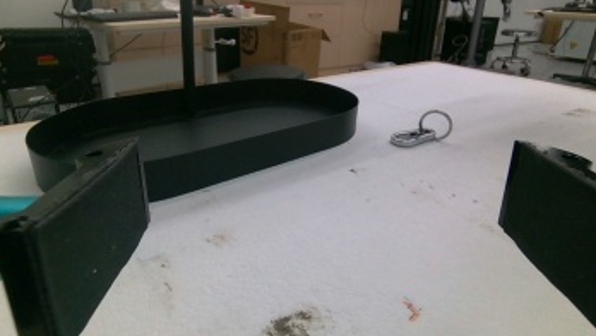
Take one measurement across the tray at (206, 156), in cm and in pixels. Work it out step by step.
True size ≈ 25.5 cm
Opposite edges: (32, 163), (354, 118)
Size in the image = sqrt((354 - 32)^2 + (163 - 118)^2) = 325 px
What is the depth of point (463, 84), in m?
0.575
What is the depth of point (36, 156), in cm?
23.9
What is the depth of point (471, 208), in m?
0.250
